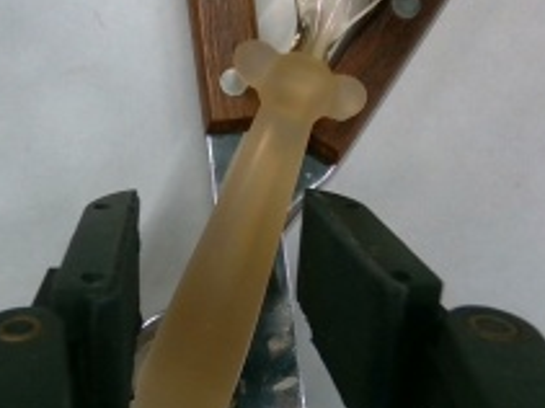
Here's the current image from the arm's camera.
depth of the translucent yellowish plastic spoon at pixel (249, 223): 4 inches
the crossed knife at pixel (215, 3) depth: 5 inches
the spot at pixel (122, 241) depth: 3 inches
